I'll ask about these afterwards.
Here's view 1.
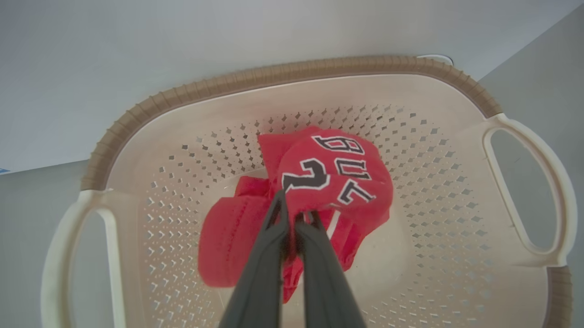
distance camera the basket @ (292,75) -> 157 mm
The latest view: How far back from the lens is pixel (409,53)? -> 167 mm
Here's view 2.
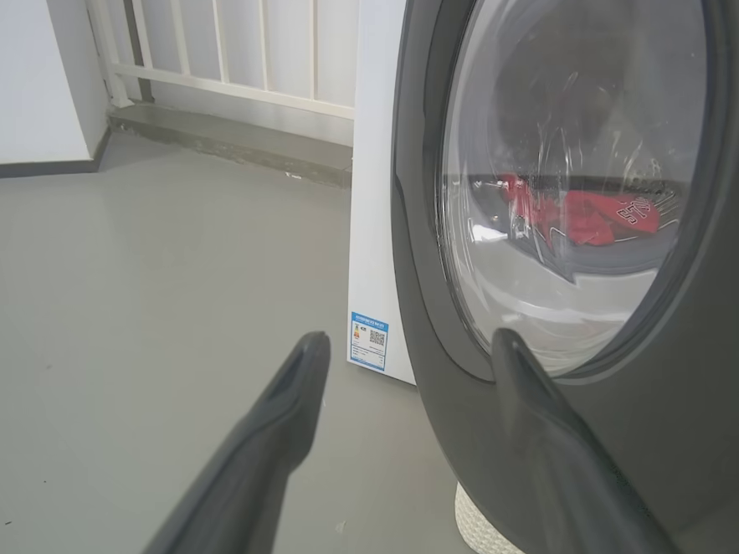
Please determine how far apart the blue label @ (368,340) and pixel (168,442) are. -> 330 mm
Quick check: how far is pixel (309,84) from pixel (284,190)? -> 338 mm
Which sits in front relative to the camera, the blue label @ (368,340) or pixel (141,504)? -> pixel (141,504)
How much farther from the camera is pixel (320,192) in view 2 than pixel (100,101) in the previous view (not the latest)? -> 1213 mm
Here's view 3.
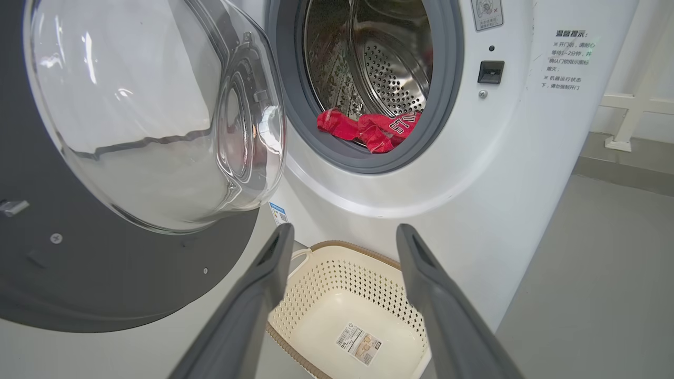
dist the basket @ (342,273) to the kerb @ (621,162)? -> 920 mm
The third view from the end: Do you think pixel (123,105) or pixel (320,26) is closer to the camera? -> pixel (320,26)
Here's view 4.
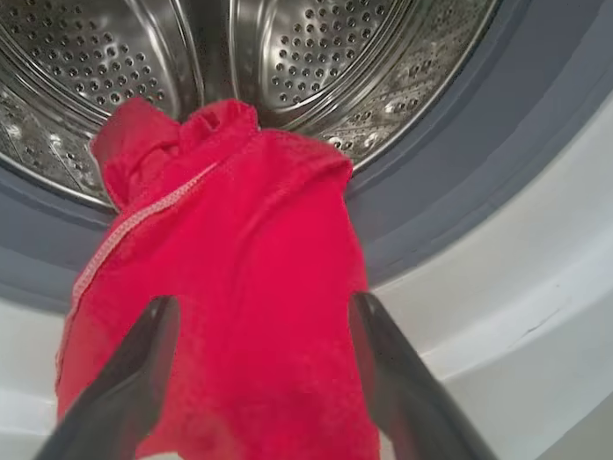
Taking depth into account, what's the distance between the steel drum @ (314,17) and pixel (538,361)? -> 357 mm
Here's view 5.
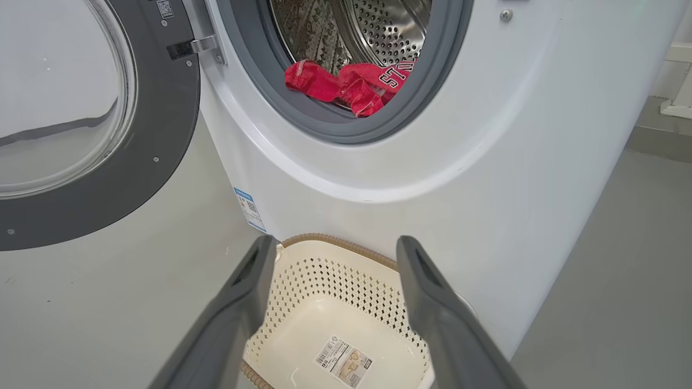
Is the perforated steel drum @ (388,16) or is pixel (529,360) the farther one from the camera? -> the perforated steel drum @ (388,16)
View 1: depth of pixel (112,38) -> 103 mm
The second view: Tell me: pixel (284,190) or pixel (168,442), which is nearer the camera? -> pixel (168,442)
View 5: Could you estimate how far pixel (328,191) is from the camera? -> 461 mm
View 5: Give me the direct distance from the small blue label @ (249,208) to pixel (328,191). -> 285 mm
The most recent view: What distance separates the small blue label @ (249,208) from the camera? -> 671 mm
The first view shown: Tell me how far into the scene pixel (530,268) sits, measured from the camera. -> 143 mm
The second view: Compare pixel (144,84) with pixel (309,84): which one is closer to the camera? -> pixel (309,84)
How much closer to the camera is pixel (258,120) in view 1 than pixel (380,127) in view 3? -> 277 mm
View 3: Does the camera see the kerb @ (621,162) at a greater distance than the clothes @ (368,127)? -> yep
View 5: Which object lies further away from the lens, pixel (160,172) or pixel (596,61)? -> pixel (160,172)
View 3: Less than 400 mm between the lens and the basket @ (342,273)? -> nope
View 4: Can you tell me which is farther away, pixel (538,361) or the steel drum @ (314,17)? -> the steel drum @ (314,17)
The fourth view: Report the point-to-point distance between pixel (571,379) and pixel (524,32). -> 215 mm
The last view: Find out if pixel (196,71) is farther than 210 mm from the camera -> yep
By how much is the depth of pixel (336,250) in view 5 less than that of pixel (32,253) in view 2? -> 535 mm
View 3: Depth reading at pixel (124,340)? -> 562 mm
